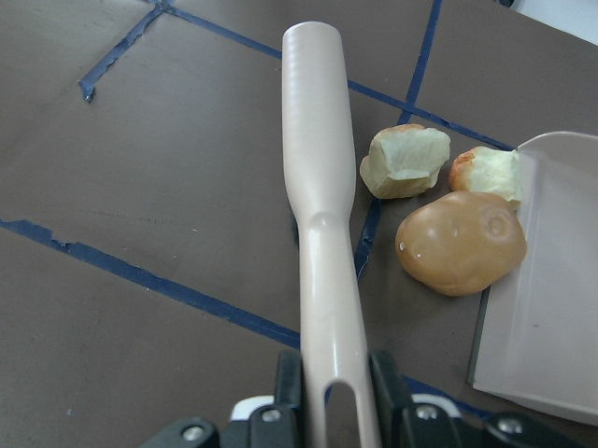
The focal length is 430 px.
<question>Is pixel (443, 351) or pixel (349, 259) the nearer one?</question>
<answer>pixel (349, 259)</answer>
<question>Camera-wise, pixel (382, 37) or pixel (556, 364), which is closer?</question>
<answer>pixel (556, 364)</answer>
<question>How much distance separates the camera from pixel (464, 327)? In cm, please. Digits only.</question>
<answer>29.5</answer>
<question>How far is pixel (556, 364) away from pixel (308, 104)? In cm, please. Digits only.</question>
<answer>23.8</answer>
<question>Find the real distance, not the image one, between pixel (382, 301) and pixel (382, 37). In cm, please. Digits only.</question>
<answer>27.9</answer>
